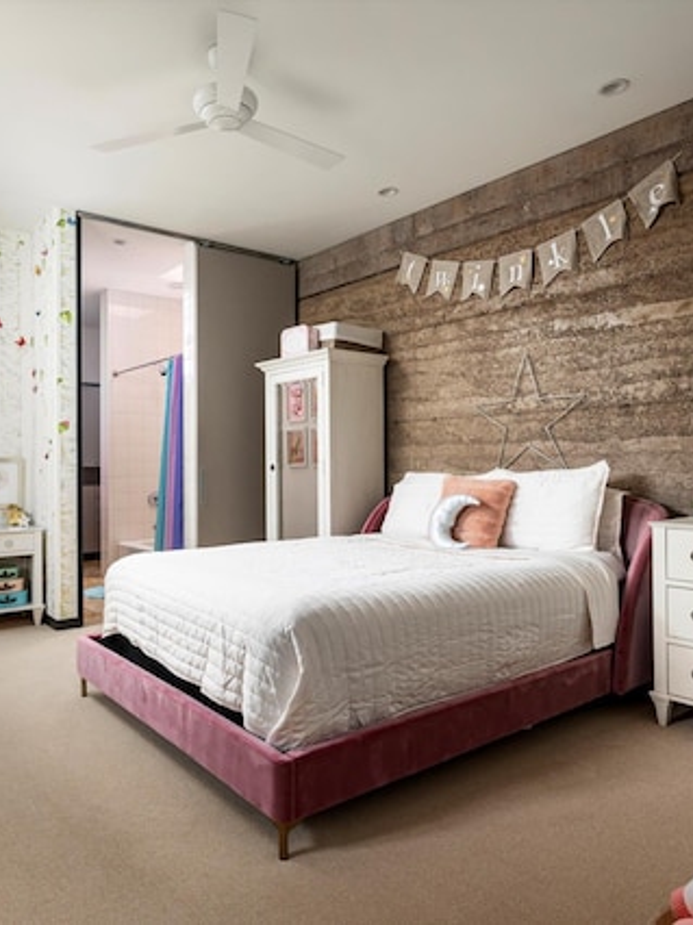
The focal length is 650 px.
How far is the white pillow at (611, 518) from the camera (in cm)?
299.2
